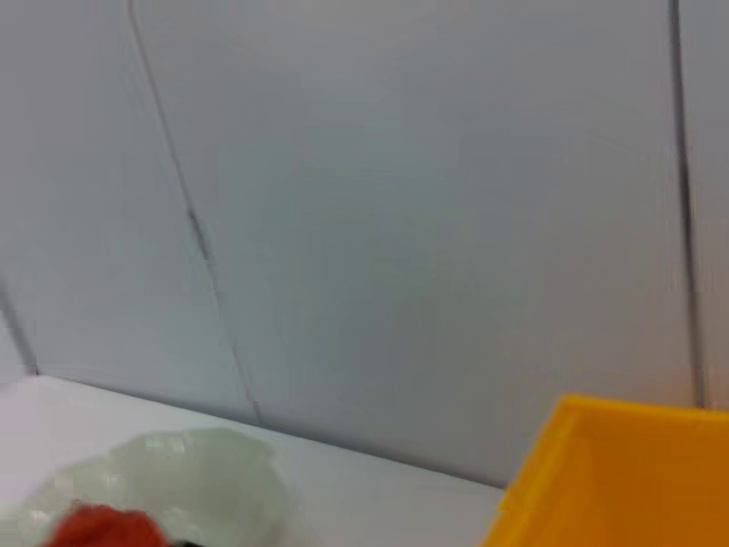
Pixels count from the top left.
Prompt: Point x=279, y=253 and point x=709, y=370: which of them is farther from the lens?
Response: point x=279, y=253

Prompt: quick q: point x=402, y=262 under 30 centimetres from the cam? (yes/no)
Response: no

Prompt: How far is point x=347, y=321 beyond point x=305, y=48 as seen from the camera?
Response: about 8.1 centimetres

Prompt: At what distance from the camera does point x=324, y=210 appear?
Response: about 49.6 centimetres

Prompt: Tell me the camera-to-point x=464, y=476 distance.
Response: about 52.3 centimetres

